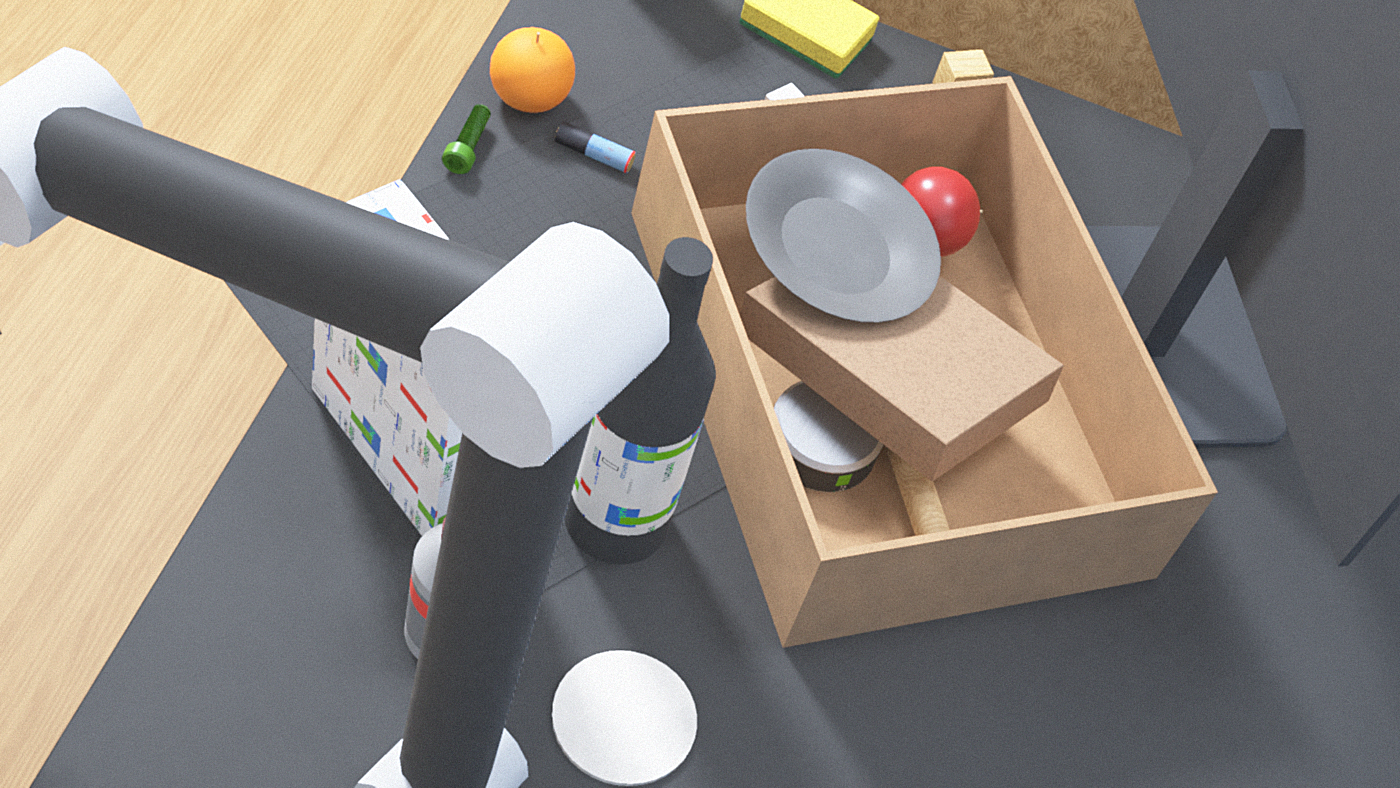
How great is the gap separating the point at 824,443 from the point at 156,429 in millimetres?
1204

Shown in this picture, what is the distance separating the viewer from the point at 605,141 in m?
1.650

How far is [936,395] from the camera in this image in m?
1.450

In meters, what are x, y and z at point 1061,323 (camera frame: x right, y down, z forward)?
(0.283, -0.055, 1.593)

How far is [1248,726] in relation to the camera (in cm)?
146.0

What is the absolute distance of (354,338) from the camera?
136.9cm

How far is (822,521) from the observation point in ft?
4.894

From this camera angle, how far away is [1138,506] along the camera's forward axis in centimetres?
140.5

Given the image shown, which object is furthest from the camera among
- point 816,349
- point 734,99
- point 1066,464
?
point 734,99

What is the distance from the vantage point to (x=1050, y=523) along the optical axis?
1386 millimetres

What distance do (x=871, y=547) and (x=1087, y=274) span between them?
1.083 feet

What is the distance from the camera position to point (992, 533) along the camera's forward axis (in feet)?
4.505

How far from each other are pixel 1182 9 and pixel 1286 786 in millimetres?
603

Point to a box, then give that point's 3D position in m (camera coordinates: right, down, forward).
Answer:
(909, 370), at (0.151, -0.017, 1.465)

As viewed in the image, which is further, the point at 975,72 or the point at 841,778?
the point at 975,72

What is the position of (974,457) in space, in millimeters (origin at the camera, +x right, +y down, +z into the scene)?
(209, 48, 1551)

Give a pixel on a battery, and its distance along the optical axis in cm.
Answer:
[595,147], 164.7 cm

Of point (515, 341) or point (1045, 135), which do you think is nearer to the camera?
point (515, 341)

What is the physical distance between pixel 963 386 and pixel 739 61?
434mm
